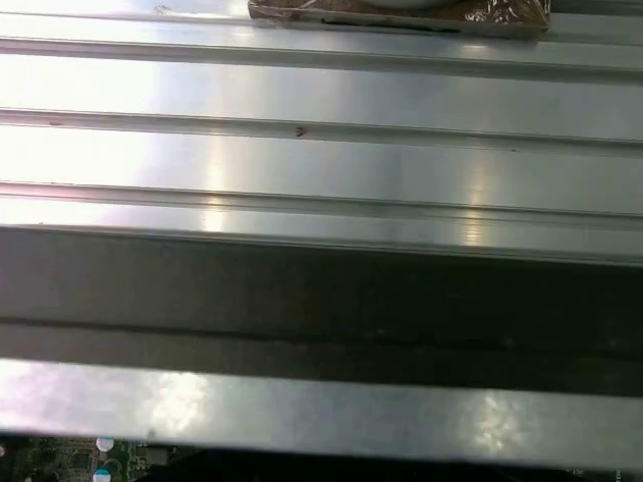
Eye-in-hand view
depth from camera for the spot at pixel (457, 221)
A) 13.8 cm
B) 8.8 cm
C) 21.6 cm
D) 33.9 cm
C)
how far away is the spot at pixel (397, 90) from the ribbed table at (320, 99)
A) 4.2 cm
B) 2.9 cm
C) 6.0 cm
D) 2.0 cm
A)
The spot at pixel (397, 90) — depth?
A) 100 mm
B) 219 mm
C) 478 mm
B)
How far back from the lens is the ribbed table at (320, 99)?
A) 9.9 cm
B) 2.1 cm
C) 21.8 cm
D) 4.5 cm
C)
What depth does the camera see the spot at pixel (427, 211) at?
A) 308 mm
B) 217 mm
B)
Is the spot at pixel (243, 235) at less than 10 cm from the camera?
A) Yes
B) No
B)
